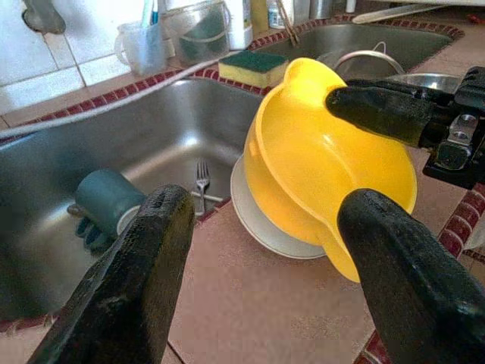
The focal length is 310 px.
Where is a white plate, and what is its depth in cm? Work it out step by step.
Pixel: (258, 225)
Opposite edges: (231, 179), (302, 258)
Span in the image = √((302 - 231)² + (258 - 179)²) = 106 px
Actual span ≈ 7.7 cm
Depth = focal length × actual span / span in the image = 310 × 7.7 / 106 = 22.5 cm
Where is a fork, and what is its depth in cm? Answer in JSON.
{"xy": [202, 178], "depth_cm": 54.0}
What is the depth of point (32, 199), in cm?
42.6
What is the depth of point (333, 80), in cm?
22.0
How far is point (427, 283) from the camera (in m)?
0.061
